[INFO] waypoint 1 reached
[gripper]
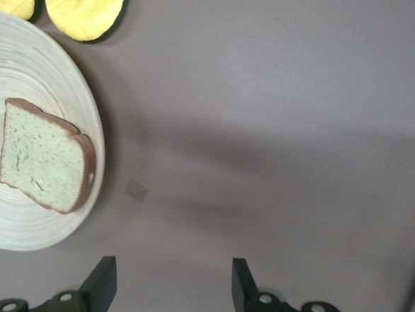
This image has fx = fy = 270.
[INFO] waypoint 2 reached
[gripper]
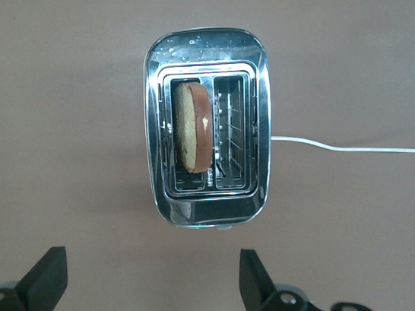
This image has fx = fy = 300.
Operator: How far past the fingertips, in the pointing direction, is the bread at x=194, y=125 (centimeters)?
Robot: 16.4 cm
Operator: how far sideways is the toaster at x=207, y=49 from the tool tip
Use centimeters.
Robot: Right 4.9 cm
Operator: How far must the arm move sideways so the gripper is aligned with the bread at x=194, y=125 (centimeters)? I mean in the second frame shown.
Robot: Right 3.2 cm
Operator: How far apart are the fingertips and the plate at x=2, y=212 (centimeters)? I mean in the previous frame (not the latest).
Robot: 34.5 cm
